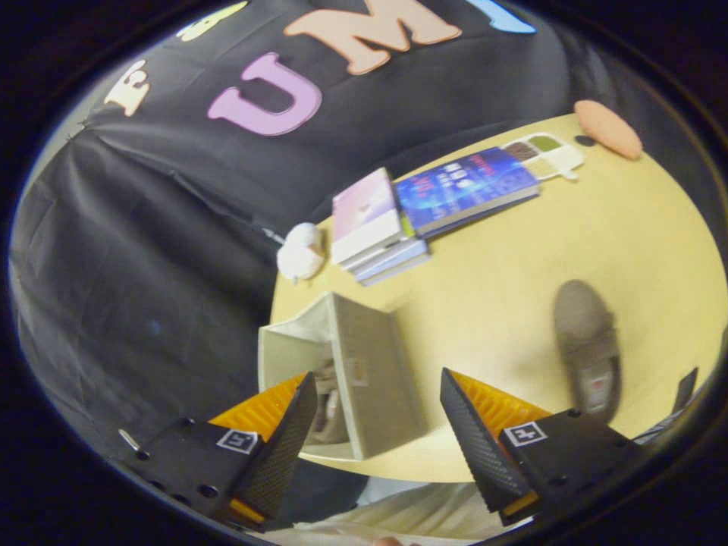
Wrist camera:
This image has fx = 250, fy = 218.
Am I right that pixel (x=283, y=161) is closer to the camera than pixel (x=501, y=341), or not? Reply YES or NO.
NO
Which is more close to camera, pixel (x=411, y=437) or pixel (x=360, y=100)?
Pixel (x=411, y=437)
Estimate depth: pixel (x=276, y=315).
75.1 cm
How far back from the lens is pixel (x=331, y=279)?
65.2 cm
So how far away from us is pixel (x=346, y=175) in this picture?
80.6 cm
